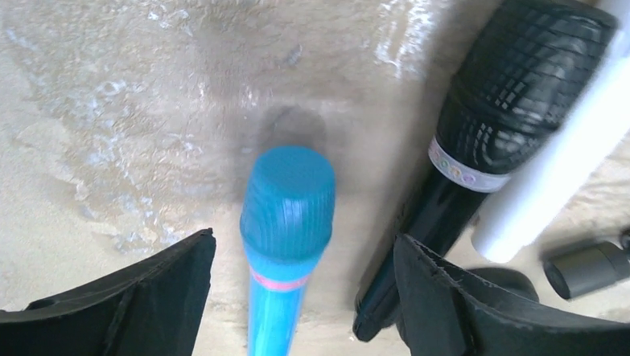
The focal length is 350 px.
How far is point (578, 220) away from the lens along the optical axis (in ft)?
0.709

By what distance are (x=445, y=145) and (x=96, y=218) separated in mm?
189

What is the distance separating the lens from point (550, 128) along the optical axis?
12.5 cm

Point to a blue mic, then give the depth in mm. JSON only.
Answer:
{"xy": [286, 203], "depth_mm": 140}

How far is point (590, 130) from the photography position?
0.449 ft

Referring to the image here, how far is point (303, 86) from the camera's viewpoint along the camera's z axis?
6.01 inches

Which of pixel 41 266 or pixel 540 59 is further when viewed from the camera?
pixel 41 266

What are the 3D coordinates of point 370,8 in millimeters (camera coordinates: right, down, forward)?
(22, -66, 134)

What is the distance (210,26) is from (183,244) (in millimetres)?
84

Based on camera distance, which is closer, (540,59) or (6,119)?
(540,59)

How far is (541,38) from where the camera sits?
110 mm

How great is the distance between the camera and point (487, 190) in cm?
14.6

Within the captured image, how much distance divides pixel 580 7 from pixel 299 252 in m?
0.135

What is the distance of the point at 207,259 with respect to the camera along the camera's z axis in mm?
137

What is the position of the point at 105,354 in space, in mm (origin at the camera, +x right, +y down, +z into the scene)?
(-44, 37, 72)

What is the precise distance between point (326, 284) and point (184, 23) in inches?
7.26

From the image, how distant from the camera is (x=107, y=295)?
0.079 meters

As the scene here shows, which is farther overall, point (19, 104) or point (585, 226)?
point (585, 226)
